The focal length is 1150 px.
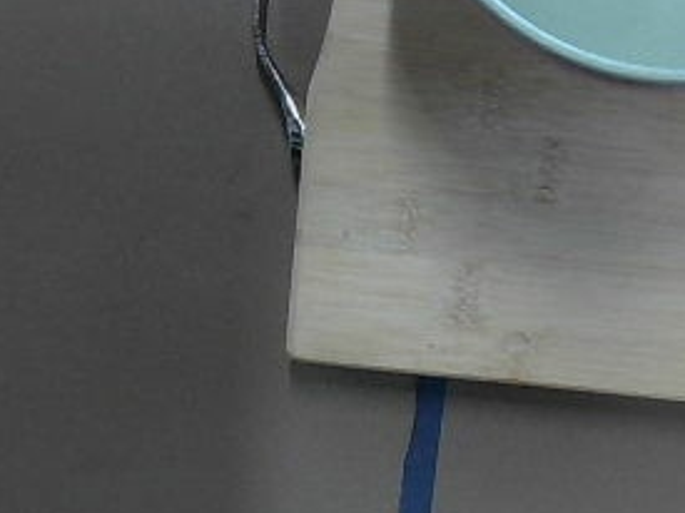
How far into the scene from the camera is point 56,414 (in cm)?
35.5

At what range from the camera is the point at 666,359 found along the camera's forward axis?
1.080 feet

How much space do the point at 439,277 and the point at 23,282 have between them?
124 millimetres

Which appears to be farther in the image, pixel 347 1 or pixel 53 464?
pixel 53 464

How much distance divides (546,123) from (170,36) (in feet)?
0.372

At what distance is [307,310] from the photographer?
33.8 cm

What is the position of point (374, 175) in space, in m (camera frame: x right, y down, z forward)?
(0.010, -0.023, 0.334)

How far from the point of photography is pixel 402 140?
0.333 meters

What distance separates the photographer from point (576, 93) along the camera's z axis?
32.8 cm

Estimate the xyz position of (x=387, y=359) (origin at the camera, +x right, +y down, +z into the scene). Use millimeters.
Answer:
(13, 30, 336)

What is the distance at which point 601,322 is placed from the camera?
33.0 centimetres

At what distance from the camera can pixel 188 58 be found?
1.142 ft

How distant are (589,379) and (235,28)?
14.6 centimetres

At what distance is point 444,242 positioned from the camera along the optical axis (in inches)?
13.11

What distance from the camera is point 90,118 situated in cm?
35.1

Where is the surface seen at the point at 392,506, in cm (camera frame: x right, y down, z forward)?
(1.5, 7.6, 34.5)

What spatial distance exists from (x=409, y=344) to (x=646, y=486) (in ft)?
0.274

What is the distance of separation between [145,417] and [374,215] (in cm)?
9.3

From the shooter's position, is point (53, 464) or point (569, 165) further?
point (53, 464)

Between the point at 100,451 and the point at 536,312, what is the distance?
13.7cm
